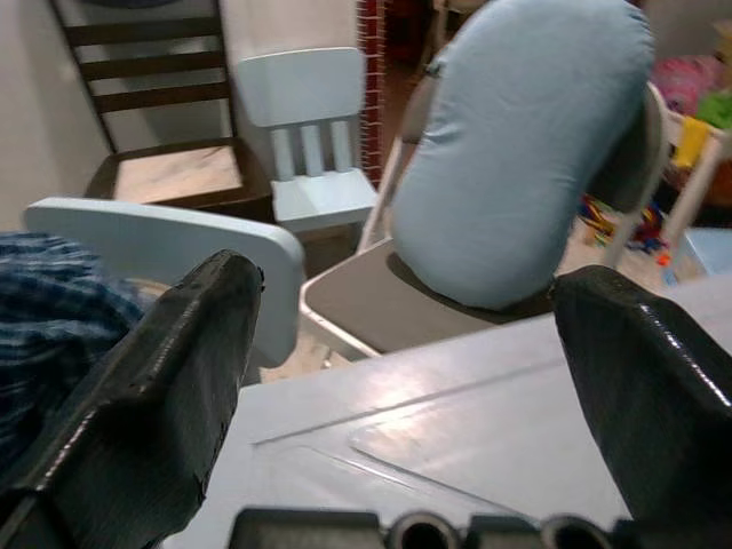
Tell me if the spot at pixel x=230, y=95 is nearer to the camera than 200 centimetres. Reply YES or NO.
YES
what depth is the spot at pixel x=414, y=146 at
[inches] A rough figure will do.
34 inches
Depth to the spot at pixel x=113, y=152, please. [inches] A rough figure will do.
48 inches
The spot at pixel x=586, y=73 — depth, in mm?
611 millimetres
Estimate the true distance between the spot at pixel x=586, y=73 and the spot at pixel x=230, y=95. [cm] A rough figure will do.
94 centimetres
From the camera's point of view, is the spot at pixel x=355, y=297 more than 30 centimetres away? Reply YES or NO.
YES
